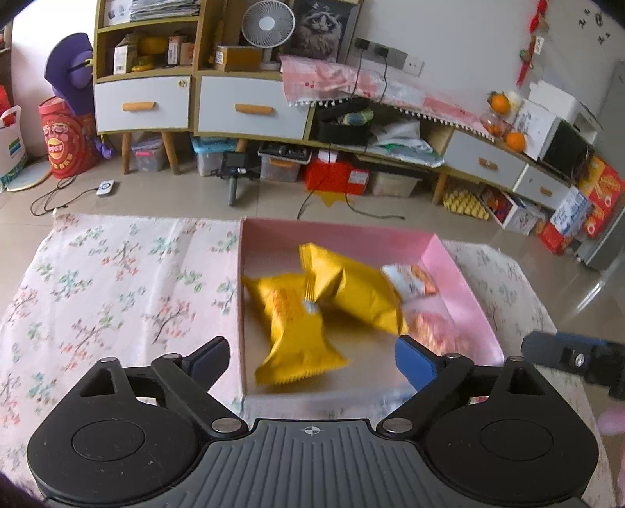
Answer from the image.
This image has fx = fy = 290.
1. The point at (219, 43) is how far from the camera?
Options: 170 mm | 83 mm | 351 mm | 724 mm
724 mm
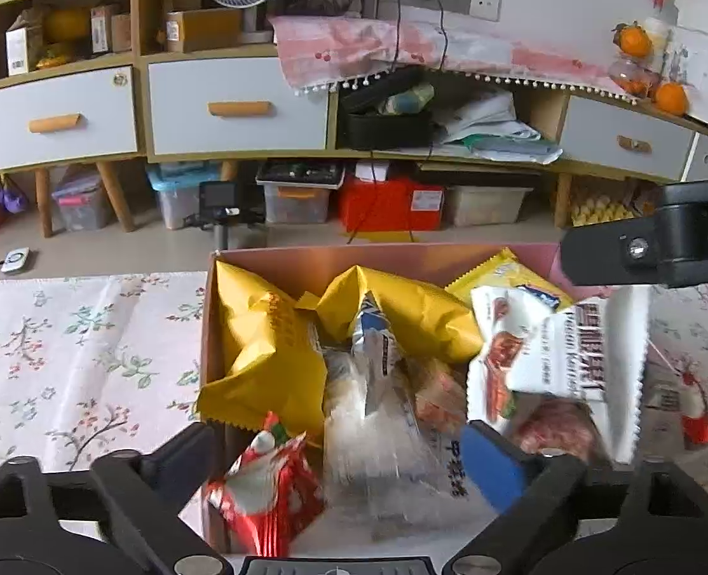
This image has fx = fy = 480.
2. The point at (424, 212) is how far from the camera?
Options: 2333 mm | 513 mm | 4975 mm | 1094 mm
1094 mm
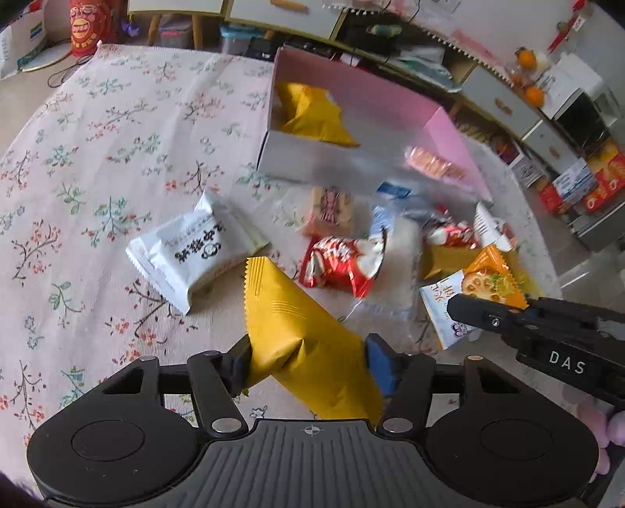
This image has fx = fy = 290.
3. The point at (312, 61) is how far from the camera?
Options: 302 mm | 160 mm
302 mm
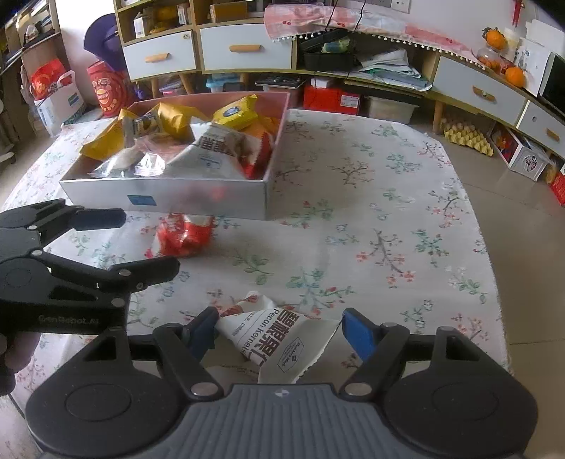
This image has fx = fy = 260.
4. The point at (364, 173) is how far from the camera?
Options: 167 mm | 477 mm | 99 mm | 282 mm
282 mm
